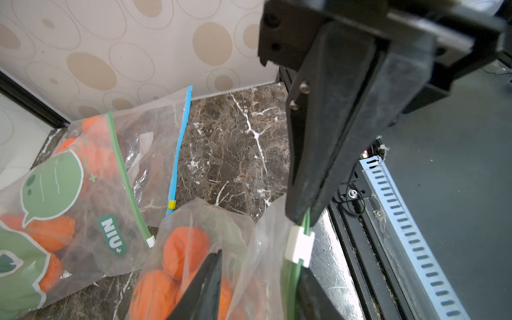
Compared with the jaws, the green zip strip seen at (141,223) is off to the left.
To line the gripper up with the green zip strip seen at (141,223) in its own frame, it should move 18.1 cm left and 13.0 cm down.
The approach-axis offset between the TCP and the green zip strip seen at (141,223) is 15.2 cm.
